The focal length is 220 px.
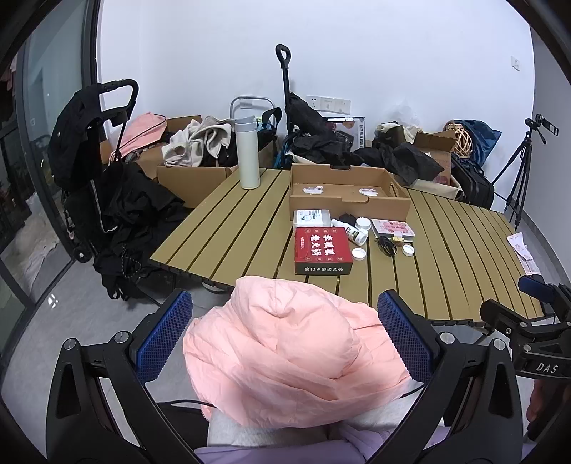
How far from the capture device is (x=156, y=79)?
115.2 cm

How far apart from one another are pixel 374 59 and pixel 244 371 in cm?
134.9

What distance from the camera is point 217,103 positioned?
120.8 centimetres

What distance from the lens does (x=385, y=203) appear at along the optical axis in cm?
49.4

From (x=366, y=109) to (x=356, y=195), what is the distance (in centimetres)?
72.1

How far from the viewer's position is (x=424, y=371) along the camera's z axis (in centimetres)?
5.4

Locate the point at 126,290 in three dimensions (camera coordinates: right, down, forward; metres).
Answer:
(-0.641, 0.260, 0.703)

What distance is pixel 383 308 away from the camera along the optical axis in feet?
0.326

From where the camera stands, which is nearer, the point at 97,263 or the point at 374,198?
the point at 374,198

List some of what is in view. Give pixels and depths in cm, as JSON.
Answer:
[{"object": "bunched pink puffy jacket", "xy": [286, 346], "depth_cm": 22.6}]

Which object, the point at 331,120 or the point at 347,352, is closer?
the point at 347,352

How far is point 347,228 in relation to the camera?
18.52 inches

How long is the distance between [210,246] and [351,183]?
0.479 m

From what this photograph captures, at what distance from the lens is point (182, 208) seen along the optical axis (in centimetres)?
84.9

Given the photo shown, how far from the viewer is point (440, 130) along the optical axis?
93.5 cm

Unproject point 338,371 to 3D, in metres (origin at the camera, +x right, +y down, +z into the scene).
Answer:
(0.062, 0.162, 0.202)

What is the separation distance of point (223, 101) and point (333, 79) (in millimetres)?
683

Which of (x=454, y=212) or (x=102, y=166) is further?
(x=102, y=166)
